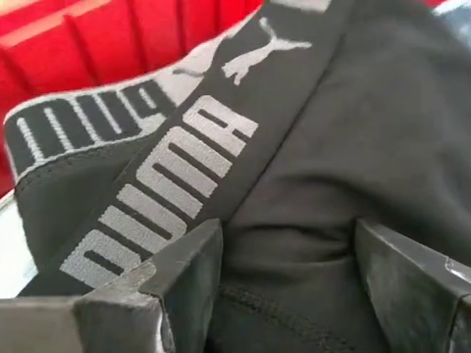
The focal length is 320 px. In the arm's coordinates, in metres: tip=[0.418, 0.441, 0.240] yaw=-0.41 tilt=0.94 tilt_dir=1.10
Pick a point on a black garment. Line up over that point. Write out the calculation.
Black garment: pixel (352, 147)
Where the gripper would land: (286, 235)
Gap right in the picture ≈ 0.024 m
Gap up in the picture ≈ 0.030 m
Picture right, in the arm's axes = (cos(yaw), sin(yaw)) = (cos(-0.41), sin(-0.41)) = (0.917, -0.399)
Picture up, in the arm's axes = (-sin(yaw), cos(yaw)) = (0.399, 0.917)
Move = gap right × picture right + gap up × picture up = 0.024 × (0.917, -0.399) + 0.030 × (0.399, 0.917) = (0.034, 0.018) m
Target = tip + move = (0.418, 0.441) + (0.034, 0.018) = (0.452, 0.459) m
Length of the move = √(0.034² + 0.018²) = 0.038 m
Lined up to begin with (within 0.02 m)? 0.038 ≥ 0.02, so no
